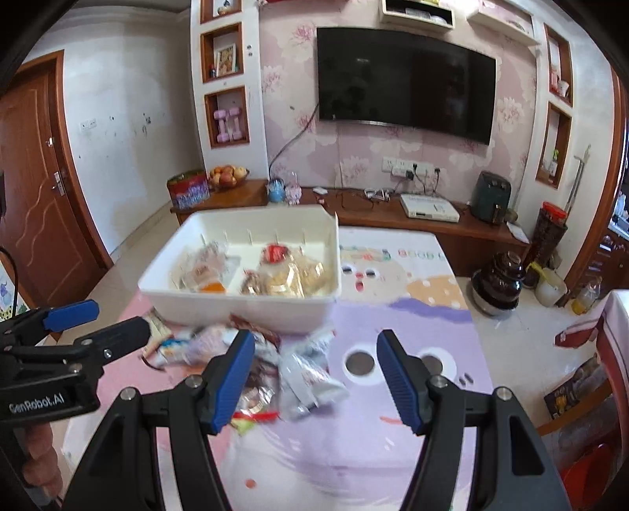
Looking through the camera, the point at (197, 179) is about 1.10 meters away.
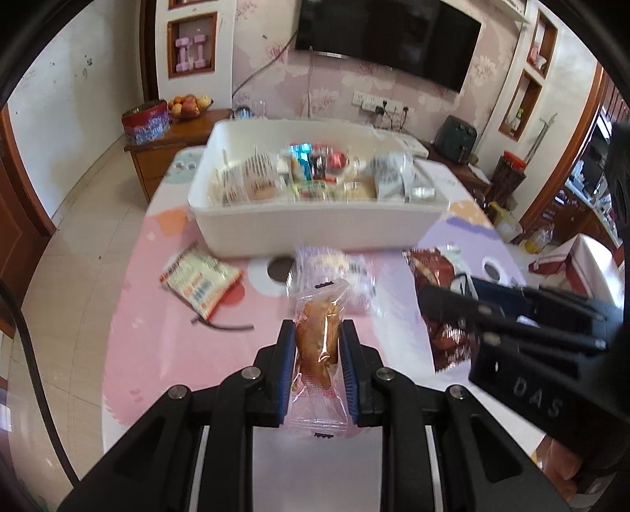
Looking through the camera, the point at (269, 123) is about 0.36 meters away.
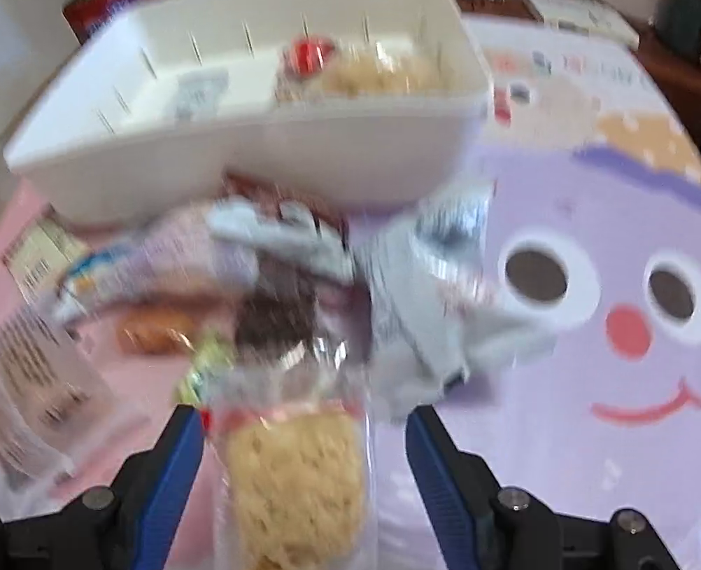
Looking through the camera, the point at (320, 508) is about 0.15 meters away.
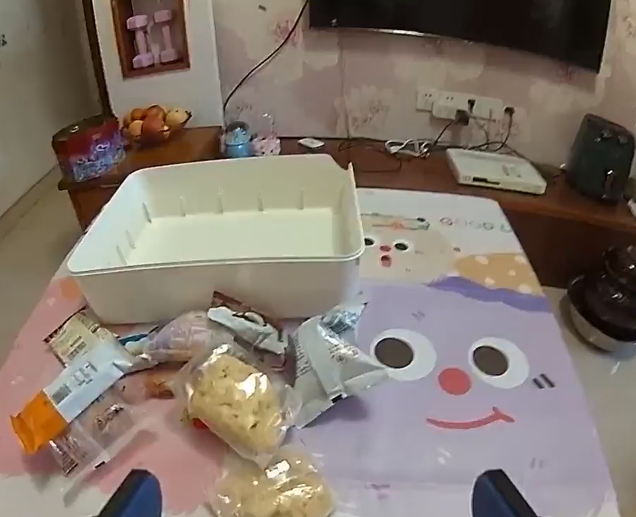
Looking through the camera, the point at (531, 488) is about 0.29 meters away.
